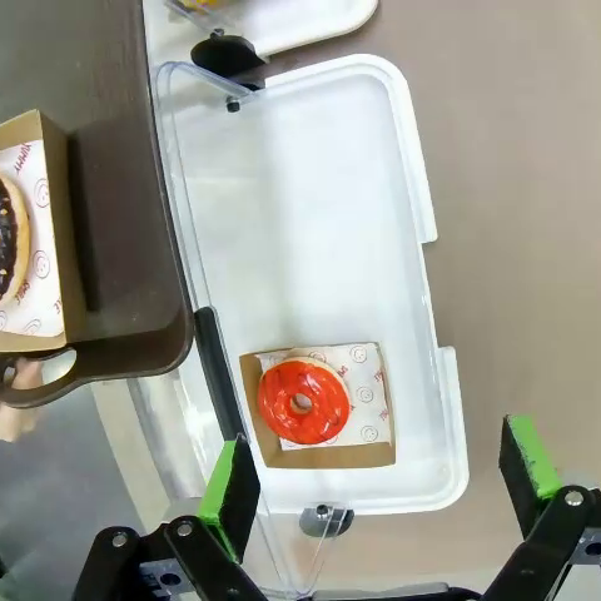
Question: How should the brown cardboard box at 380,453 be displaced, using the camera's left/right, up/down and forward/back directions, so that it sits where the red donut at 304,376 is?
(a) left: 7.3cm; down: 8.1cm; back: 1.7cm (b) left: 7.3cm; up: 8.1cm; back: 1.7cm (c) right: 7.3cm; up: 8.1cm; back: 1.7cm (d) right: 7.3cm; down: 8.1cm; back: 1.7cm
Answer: b

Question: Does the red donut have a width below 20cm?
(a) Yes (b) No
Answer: a

